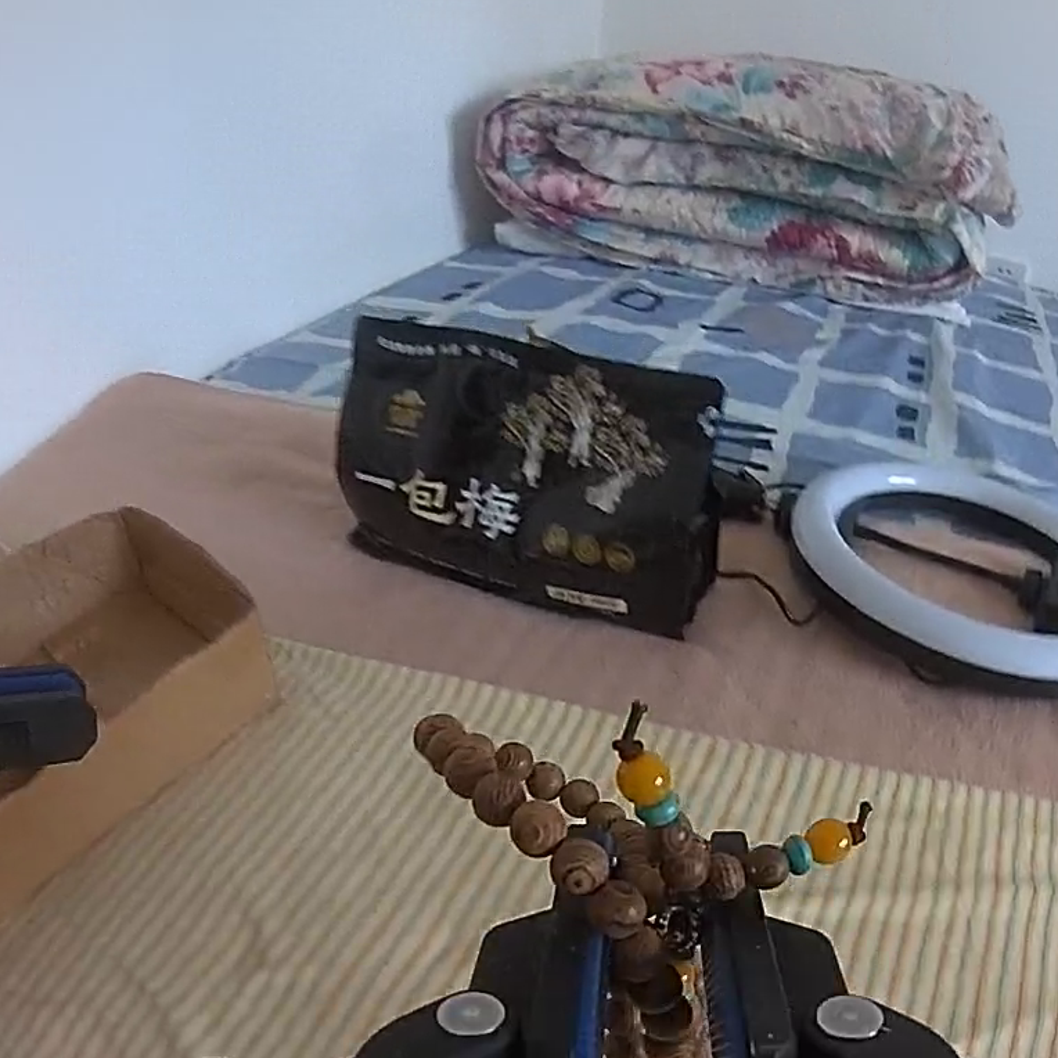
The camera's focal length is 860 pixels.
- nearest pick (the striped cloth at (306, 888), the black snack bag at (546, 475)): The striped cloth
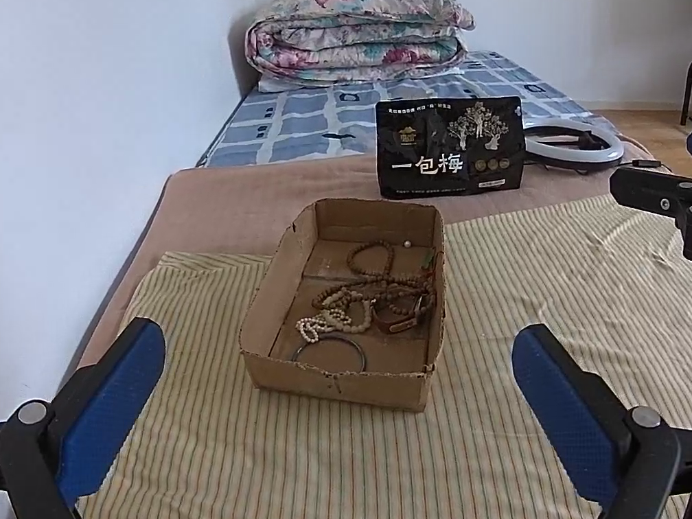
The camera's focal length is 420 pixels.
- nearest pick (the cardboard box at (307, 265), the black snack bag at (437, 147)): The cardboard box
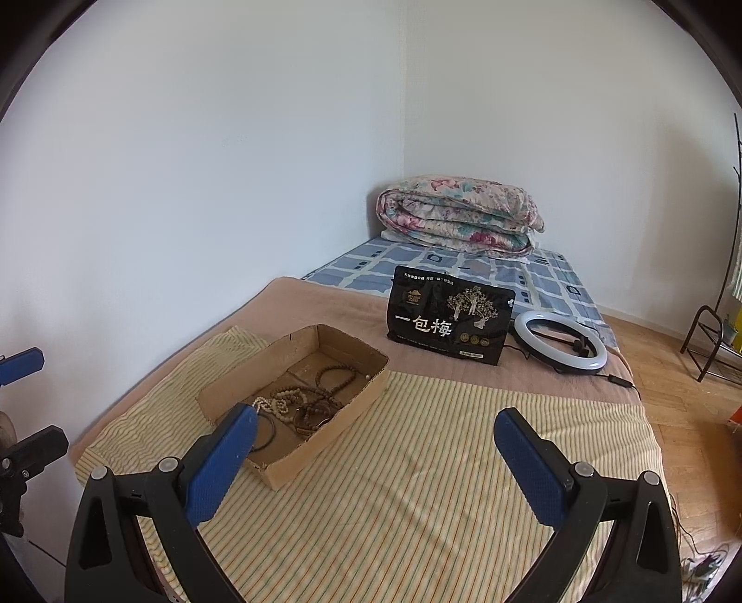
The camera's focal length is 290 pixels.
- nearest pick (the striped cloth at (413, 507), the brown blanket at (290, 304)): The striped cloth
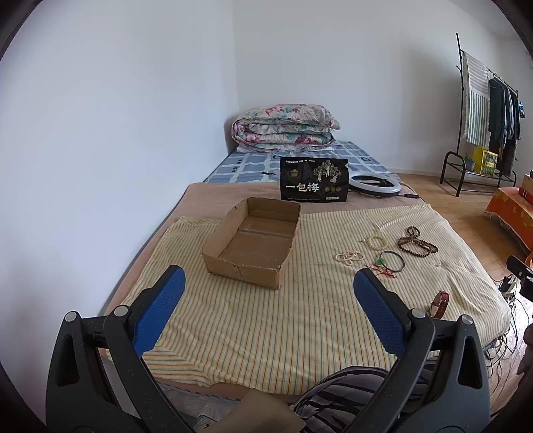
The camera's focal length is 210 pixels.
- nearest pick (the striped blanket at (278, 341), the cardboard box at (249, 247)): The striped blanket
